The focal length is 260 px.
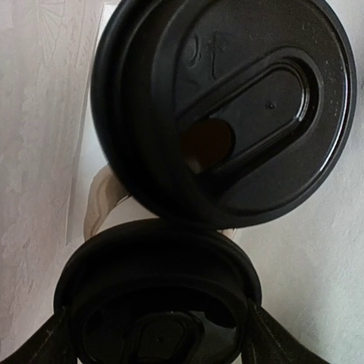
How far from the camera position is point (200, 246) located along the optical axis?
0.09 metres

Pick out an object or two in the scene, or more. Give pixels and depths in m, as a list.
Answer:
- takeout coffee [156,296]: 0.076 m

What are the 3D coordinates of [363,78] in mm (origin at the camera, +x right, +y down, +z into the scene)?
(128, -71, 143)

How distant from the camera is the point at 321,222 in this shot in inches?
6.81

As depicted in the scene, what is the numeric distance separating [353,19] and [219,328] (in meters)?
0.21

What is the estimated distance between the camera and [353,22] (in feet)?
0.45

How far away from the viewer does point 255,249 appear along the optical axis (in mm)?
199

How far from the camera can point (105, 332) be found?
7.5cm

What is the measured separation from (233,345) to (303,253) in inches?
4.85

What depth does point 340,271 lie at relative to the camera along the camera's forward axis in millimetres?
169

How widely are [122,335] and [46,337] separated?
0.03 m

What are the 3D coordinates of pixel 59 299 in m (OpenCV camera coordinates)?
(-0.044, 0.044, 0.082)

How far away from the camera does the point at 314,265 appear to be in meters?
0.18

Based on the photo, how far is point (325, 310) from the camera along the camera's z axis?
17.7 cm

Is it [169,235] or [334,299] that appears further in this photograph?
[334,299]

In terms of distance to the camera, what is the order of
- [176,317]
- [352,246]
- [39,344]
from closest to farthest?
1. [39,344]
2. [176,317]
3. [352,246]

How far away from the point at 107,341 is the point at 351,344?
0.22 meters

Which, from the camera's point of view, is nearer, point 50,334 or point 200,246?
point 50,334
